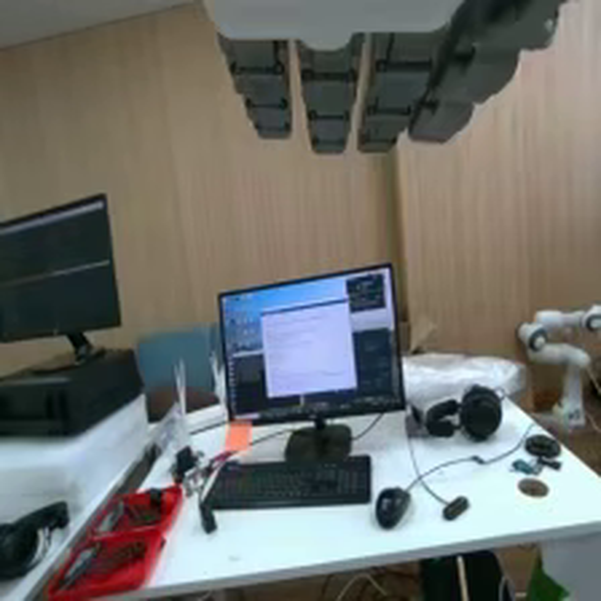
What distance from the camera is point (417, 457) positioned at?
1015 millimetres

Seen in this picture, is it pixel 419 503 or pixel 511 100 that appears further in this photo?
pixel 511 100

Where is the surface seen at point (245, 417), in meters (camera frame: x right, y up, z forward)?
(-0.184, -0.278, 1.149)

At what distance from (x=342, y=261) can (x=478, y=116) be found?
1.17 m

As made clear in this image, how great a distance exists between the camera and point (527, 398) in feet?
8.80

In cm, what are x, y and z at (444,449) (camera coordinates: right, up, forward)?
(39.0, -31.6, 102.2)

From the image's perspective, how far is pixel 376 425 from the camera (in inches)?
47.38

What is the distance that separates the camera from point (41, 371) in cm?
119.9

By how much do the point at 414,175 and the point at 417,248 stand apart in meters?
0.37

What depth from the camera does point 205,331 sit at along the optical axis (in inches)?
101.77

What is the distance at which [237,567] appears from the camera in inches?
30.47

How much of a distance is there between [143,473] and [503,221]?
8.017 feet

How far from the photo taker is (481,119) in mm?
2431

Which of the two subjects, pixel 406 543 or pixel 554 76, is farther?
pixel 554 76

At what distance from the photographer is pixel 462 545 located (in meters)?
0.74

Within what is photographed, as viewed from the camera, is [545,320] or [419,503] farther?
[545,320]

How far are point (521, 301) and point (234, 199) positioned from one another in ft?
6.99

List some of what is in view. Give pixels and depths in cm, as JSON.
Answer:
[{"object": "computer screen", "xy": [312, 350], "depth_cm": 111.4}, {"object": "keyboard", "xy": [288, 484], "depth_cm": 97.3}, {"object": "mouse", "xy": [393, 505], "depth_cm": 81.4}]
